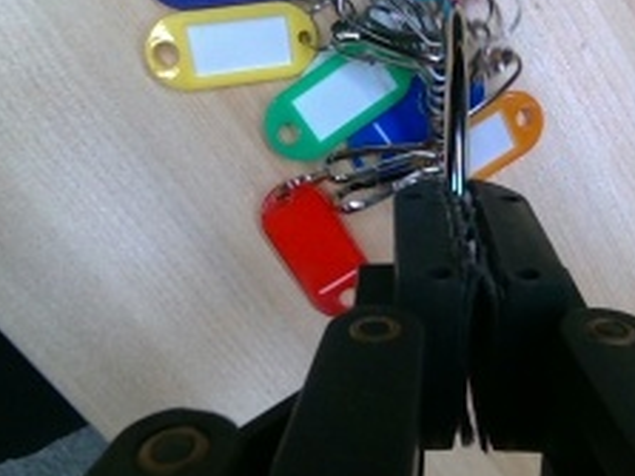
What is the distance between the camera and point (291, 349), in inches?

That's 8 inches.

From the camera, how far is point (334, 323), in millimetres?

It's 76 millimetres away.

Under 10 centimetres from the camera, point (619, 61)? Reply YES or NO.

NO

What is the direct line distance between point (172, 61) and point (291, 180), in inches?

Around 2 inches, point to point.

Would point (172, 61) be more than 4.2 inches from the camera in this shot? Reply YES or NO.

YES

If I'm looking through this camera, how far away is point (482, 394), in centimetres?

About 8 centimetres from the camera.

